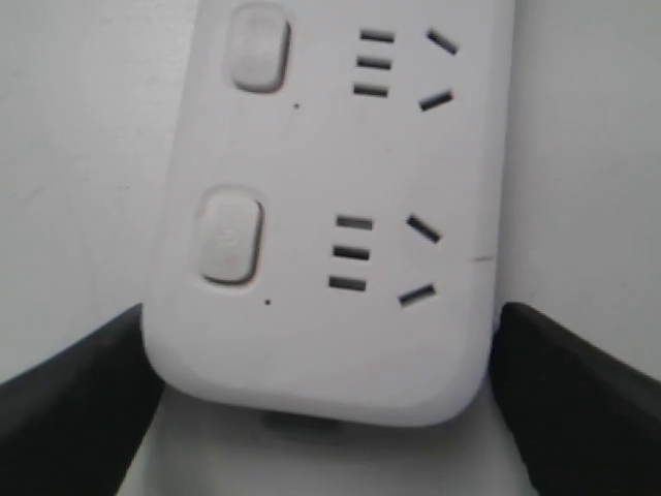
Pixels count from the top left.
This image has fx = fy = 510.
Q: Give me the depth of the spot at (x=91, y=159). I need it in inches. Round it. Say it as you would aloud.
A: Five inches
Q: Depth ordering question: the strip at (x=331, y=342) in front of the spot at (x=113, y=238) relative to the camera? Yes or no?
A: Yes
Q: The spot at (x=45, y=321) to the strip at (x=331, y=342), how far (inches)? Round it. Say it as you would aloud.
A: Three inches
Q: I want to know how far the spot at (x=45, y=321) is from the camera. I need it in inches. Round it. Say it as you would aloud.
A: Five inches
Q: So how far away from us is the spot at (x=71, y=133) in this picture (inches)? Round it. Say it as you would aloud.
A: Five inches
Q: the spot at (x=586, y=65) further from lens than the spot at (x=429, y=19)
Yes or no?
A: Yes
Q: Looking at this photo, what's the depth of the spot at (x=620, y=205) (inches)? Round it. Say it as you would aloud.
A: Five inches
